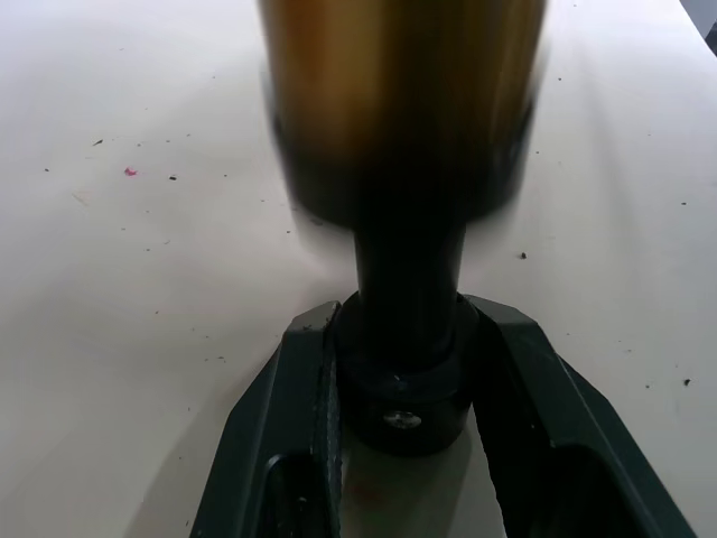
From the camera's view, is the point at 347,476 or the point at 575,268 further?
the point at 575,268

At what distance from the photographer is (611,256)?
0.136 meters

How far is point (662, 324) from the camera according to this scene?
0.118 meters

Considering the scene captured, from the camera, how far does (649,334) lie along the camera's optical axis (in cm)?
11.5

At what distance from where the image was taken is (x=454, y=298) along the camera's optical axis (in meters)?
0.072

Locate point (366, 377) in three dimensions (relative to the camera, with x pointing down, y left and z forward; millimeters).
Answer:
(19, -1, 76)

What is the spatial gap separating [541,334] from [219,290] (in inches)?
3.27

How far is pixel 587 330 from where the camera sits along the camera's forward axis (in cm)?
11.6

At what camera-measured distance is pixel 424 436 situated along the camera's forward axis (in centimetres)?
8.1

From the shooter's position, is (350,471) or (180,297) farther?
(180,297)

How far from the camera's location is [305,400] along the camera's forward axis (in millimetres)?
63

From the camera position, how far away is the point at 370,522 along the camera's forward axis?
83 mm

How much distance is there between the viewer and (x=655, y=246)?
0.139 metres

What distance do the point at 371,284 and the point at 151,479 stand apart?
0.063m

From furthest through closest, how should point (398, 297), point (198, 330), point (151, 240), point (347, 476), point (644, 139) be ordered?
point (644, 139)
point (151, 240)
point (198, 330)
point (347, 476)
point (398, 297)

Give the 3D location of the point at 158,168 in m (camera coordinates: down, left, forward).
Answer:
(-0.035, 0.074, 0.162)

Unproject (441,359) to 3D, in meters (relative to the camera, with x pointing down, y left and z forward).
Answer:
(0.016, -0.014, 0.076)

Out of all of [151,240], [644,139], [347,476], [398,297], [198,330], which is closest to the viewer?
[398,297]

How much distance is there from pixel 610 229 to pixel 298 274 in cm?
10.3

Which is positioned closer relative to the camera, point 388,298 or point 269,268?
point 388,298

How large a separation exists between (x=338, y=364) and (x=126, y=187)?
0.117 metres

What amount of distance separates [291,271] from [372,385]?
0.058 metres

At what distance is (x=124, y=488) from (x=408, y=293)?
0.232 feet
